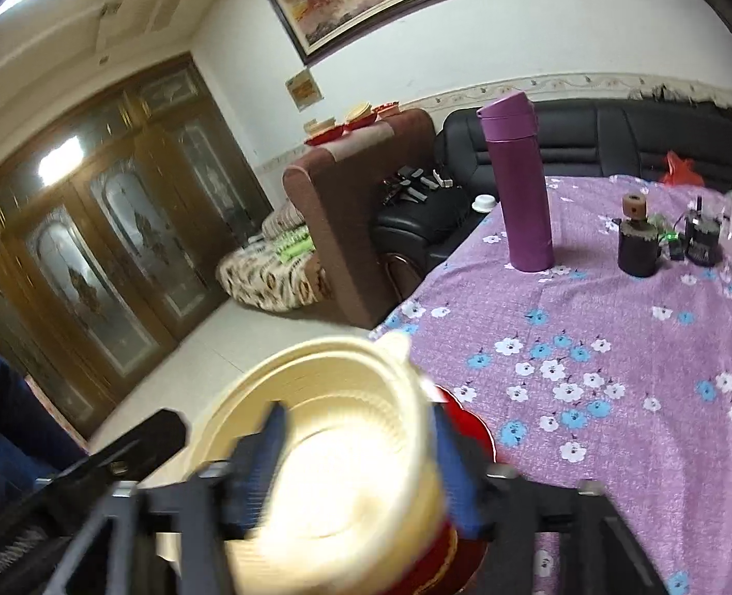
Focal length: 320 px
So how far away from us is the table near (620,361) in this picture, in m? 0.222 meters
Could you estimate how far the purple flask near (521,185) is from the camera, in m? 0.323 meters
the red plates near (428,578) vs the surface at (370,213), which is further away the surface at (370,213)
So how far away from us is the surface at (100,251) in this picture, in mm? 2027 millimeters
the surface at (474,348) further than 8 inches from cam yes
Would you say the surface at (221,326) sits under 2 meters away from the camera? no
